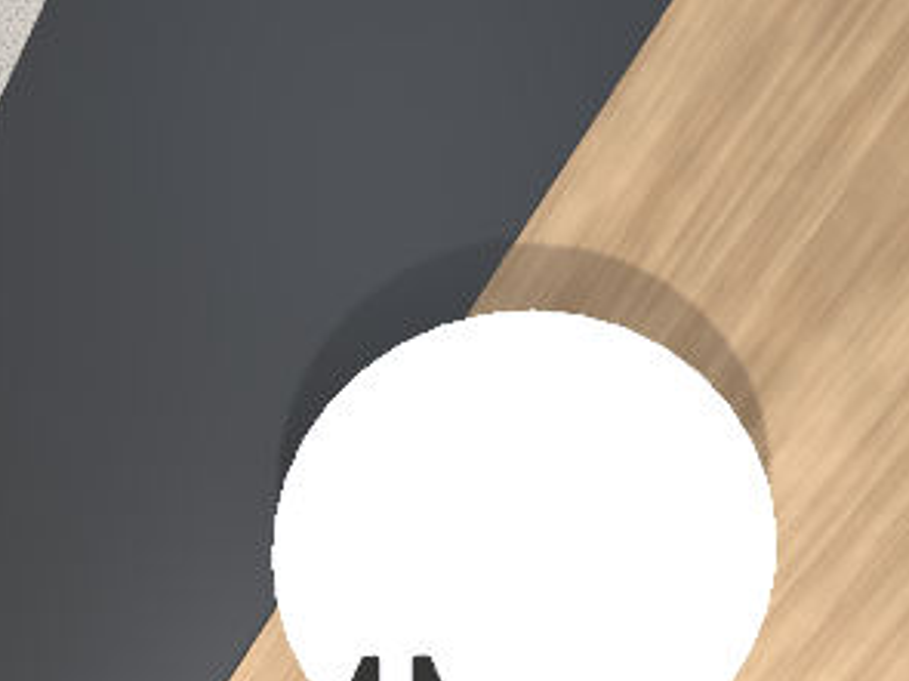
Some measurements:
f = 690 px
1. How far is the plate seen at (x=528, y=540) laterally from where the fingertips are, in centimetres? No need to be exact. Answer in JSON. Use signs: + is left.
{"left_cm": -5}
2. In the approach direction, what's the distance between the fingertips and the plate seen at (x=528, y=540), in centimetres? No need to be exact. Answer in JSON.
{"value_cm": 13}
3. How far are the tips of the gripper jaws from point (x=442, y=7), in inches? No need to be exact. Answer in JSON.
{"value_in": 9}
